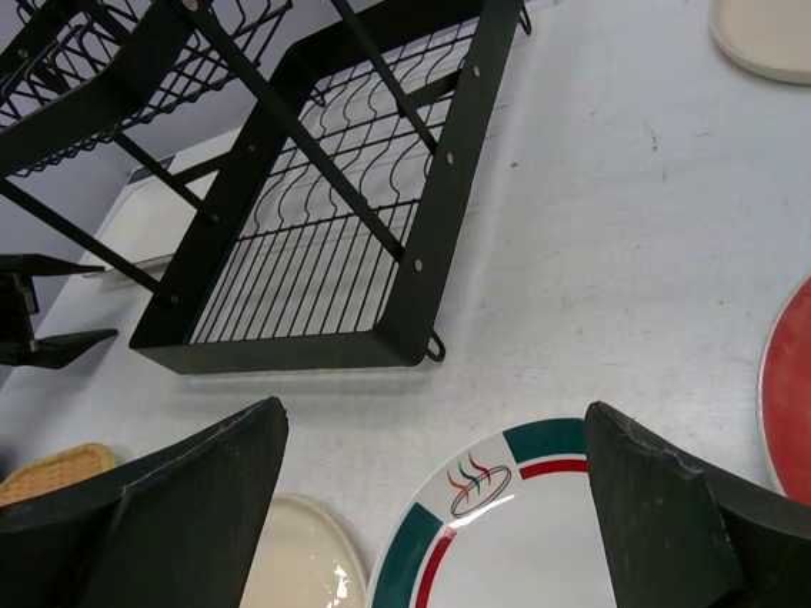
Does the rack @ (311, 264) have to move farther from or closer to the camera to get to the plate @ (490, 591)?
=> closer
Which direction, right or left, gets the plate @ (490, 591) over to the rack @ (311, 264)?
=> left
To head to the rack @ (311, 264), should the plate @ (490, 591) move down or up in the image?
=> up
